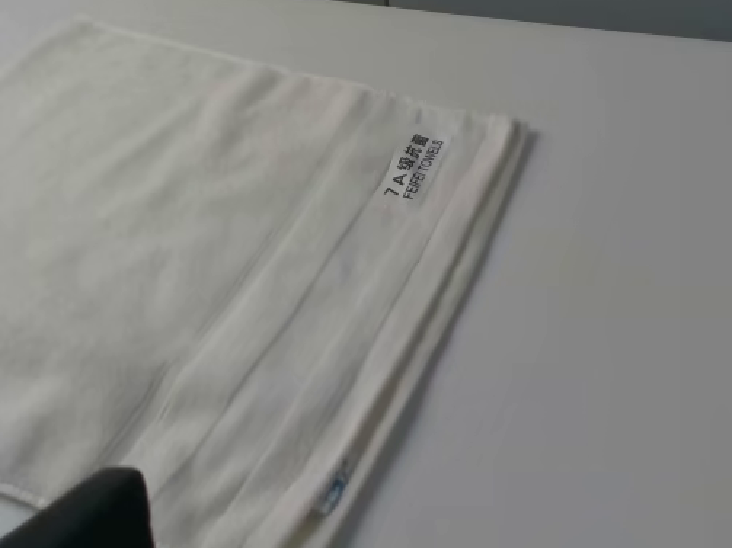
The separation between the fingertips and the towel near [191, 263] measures 0.41 m.
